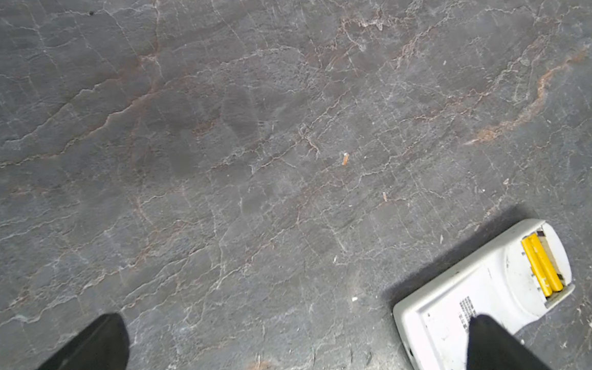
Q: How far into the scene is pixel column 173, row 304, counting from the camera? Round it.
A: Approx. 22cm
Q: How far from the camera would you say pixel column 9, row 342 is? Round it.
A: Approx. 19cm
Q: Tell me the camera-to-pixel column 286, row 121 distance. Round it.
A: Approx. 24cm
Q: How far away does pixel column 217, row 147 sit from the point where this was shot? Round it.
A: Approx. 23cm
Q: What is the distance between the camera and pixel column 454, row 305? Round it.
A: Approx. 25cm
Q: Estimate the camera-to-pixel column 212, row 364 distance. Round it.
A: Approx. 22cm
